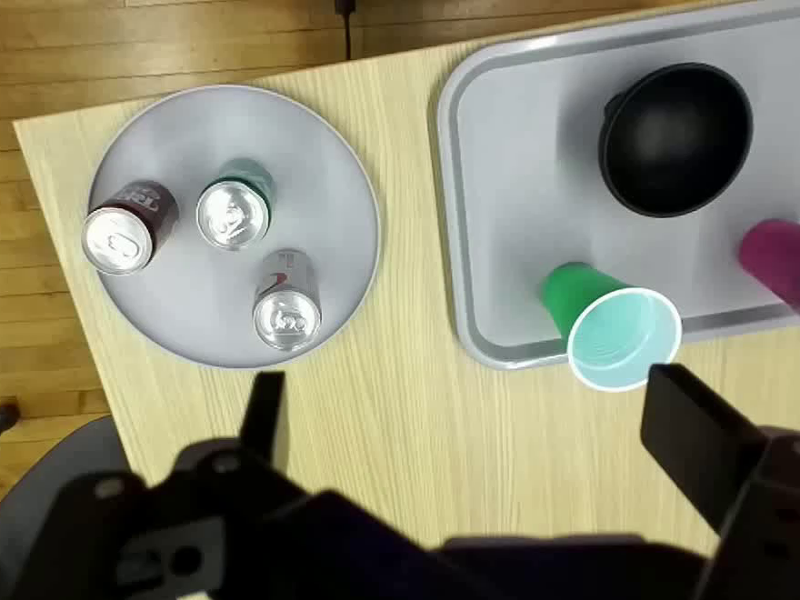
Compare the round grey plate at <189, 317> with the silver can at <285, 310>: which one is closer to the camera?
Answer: The silver can, it seems.
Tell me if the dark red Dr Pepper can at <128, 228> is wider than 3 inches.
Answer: no
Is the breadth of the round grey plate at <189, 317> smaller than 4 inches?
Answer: no
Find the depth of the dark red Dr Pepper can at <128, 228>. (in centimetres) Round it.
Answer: The camera is 50 centimetres from the dark red Dr Pepper can at <128, 228>.
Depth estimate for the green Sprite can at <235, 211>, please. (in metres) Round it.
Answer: About 0.50 metres from the camera.
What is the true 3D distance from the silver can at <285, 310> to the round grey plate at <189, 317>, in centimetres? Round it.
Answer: It's about 15 centimetres.
